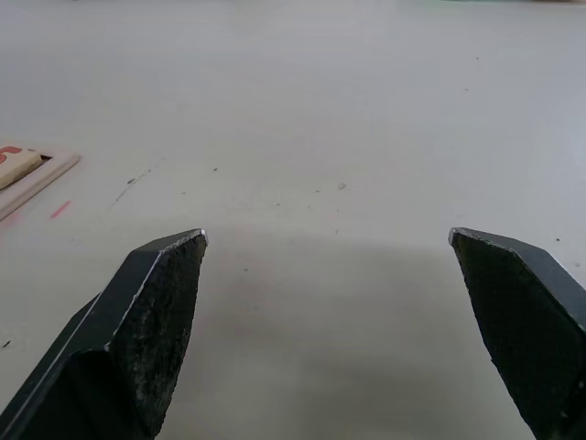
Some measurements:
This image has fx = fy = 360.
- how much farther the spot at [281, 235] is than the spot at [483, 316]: 55 mm
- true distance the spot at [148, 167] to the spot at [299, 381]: 128 mm
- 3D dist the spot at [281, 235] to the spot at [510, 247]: 81 mm
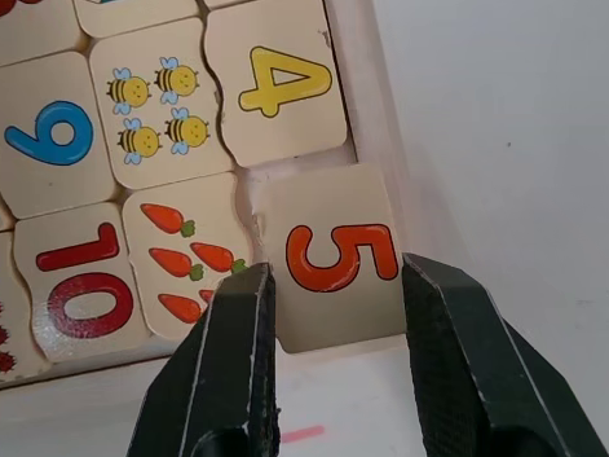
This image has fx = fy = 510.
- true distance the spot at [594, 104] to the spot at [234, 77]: 81 mm
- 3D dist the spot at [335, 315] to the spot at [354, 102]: 50 mm
